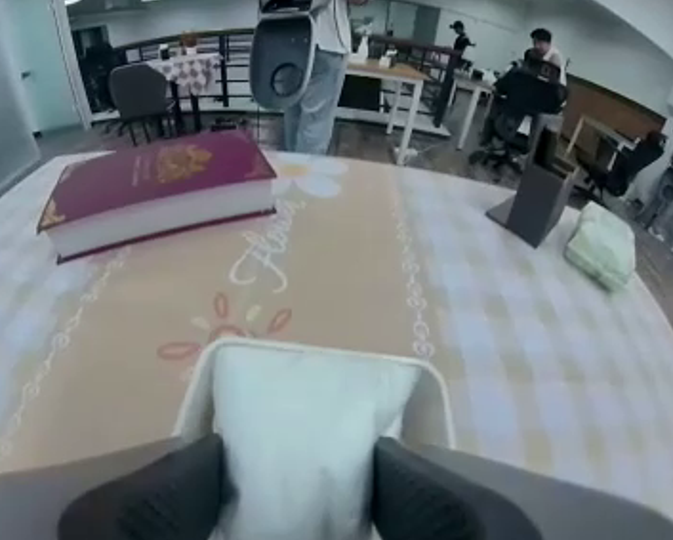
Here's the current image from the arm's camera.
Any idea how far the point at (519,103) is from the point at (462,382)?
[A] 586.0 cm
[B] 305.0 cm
B
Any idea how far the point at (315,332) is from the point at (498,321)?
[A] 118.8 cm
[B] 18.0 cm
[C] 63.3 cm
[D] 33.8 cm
B
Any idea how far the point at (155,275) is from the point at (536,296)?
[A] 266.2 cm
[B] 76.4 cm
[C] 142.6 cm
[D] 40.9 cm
D
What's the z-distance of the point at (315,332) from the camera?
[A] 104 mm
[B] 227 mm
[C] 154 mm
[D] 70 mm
B
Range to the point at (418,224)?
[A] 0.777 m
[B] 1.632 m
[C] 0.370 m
C
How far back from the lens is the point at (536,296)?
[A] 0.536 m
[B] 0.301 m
B
